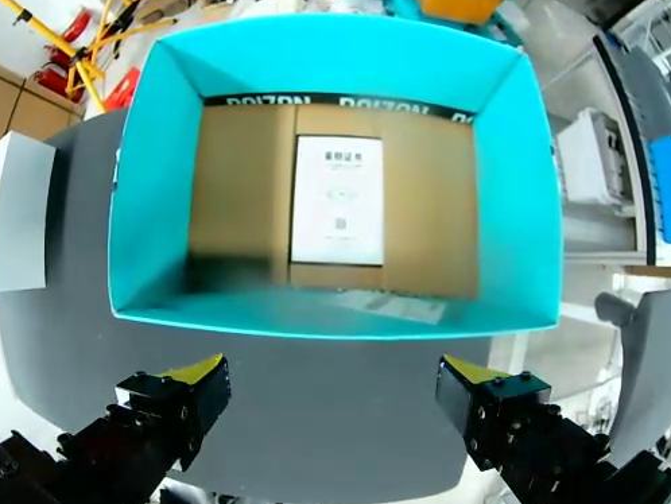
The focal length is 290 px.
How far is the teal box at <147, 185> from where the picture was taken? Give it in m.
approximately 0.240 m
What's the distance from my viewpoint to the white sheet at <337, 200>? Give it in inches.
approximately 13.8 in
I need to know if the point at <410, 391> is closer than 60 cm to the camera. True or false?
true
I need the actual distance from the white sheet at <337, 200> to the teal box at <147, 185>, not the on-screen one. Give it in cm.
approximately 22.3 cm
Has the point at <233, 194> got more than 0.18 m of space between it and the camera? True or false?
true
